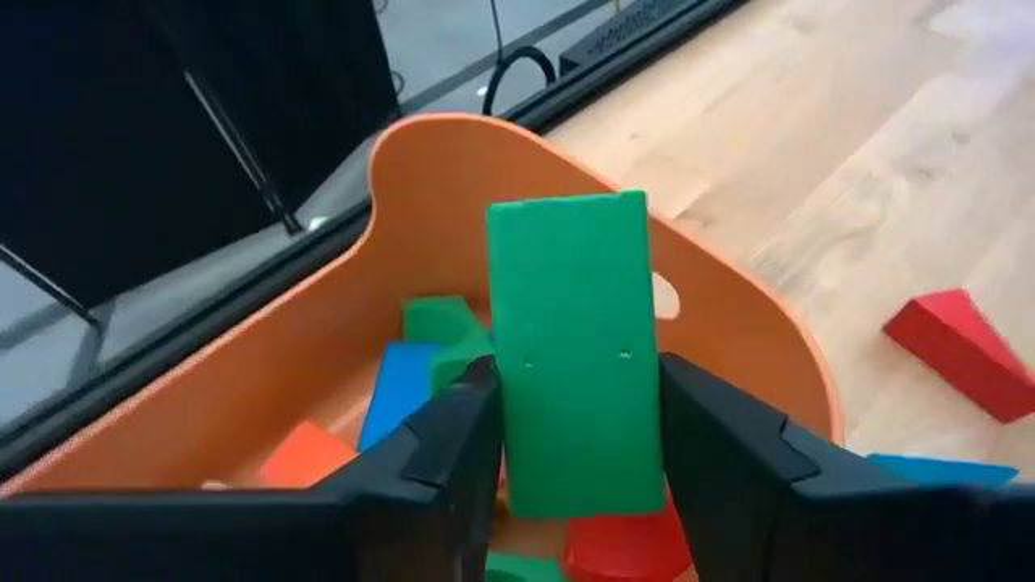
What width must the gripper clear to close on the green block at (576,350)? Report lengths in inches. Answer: 1.2 in
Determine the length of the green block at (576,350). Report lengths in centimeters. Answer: 5.9 cm
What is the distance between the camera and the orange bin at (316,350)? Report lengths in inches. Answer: 9.2 in
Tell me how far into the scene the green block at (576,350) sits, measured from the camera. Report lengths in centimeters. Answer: 9.8 cm
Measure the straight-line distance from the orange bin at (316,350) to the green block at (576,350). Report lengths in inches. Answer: 6.7 in
